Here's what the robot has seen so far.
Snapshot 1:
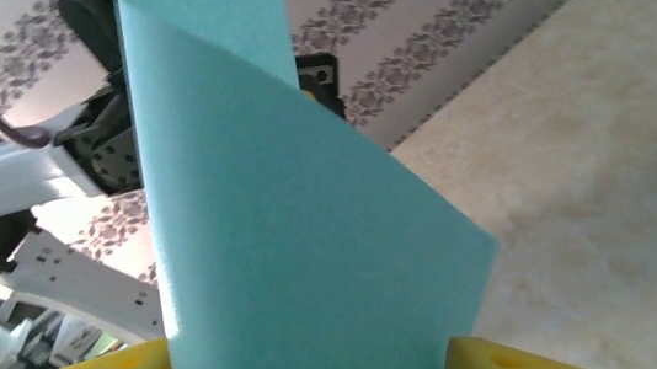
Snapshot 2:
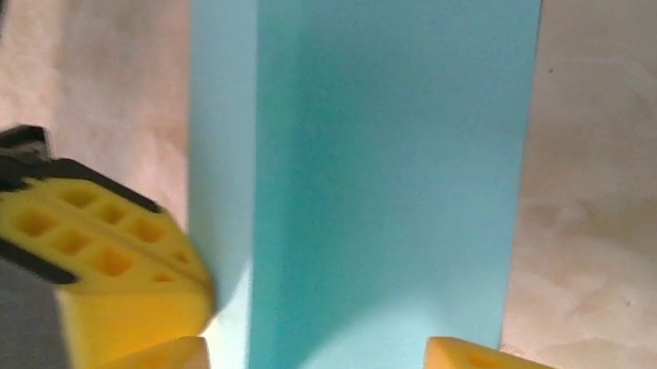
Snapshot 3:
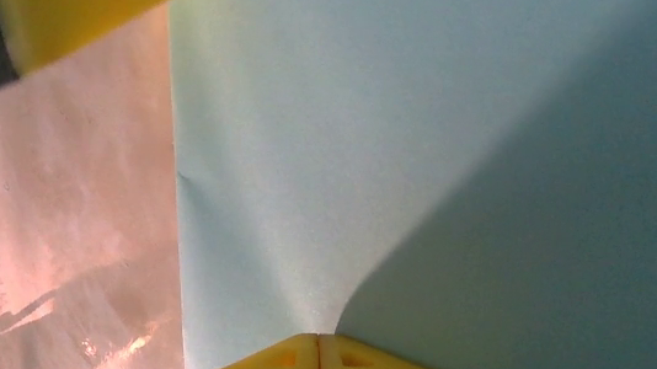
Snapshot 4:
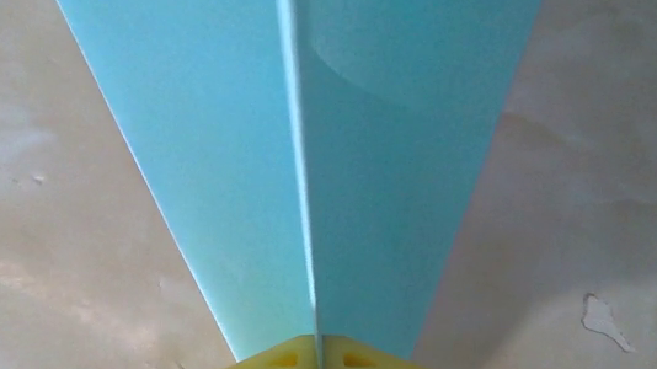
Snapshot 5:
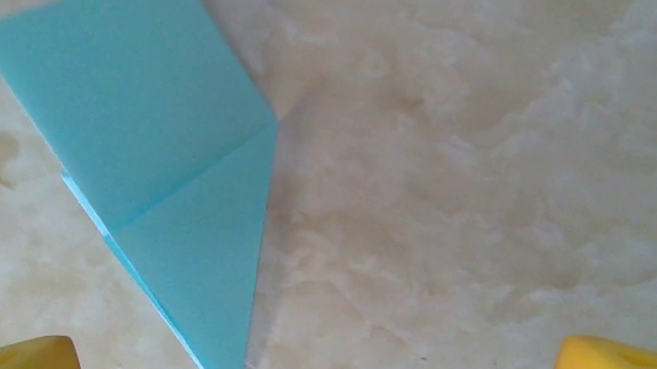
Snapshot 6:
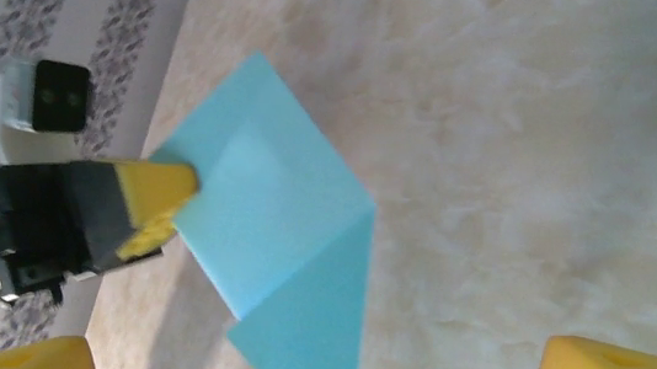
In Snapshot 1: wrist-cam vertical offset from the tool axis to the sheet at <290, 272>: up by 26 mm
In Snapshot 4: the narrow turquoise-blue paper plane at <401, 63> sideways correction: right by 17 mm
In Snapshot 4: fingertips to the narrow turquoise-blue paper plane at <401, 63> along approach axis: 30 mm
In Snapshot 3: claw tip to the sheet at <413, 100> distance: 55 mm
